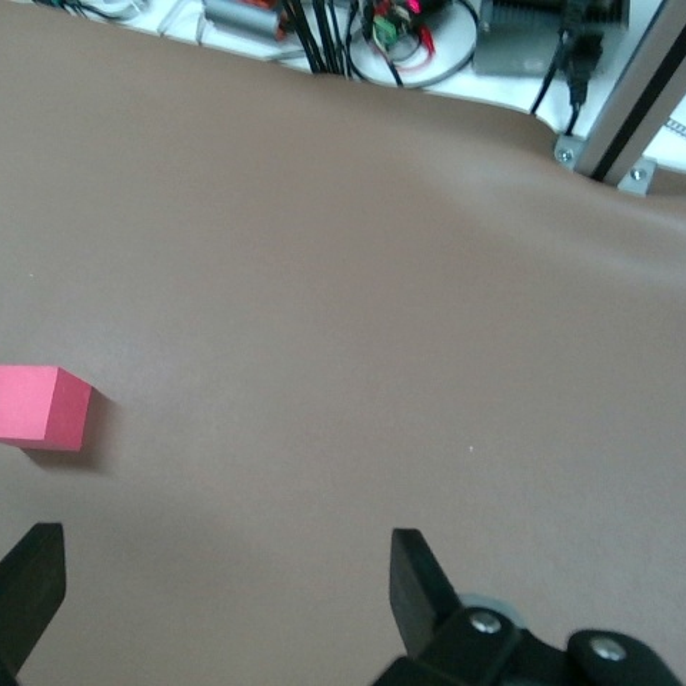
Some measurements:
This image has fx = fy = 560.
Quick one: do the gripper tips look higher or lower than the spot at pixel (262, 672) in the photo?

Higher.

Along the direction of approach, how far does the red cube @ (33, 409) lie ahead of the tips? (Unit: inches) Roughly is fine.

10 inches.

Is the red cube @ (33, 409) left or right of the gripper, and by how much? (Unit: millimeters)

169 millimeters to the left.

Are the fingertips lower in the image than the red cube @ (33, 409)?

Yes.

